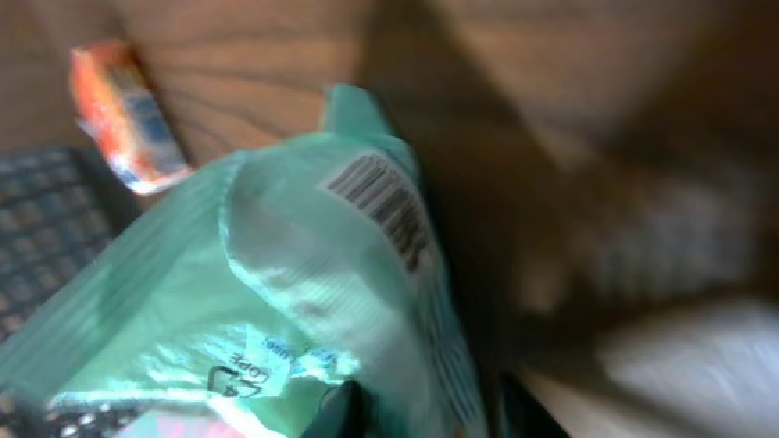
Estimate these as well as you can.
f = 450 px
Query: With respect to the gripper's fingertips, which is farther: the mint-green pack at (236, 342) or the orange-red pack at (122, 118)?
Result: the orange-red pack
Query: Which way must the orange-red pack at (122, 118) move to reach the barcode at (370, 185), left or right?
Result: right
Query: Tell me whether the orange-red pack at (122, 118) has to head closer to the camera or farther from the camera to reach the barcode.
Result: closer
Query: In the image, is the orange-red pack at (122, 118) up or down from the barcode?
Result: up
